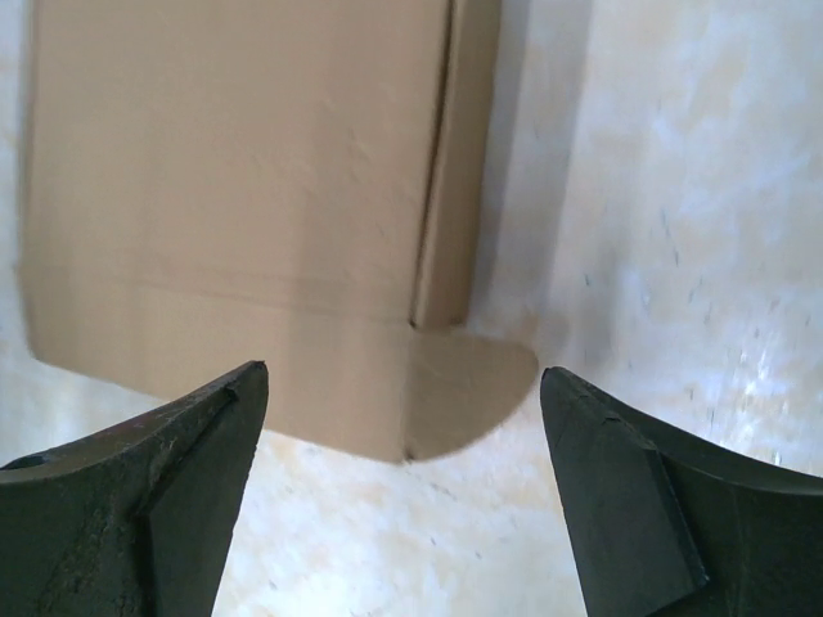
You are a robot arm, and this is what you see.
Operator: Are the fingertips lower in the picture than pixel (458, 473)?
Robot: no
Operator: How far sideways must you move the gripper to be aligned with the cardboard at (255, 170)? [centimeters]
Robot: 6.5 cm left
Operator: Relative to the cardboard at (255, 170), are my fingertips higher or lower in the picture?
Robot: lower
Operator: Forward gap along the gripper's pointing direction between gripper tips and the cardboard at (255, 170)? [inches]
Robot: about 4.3 in
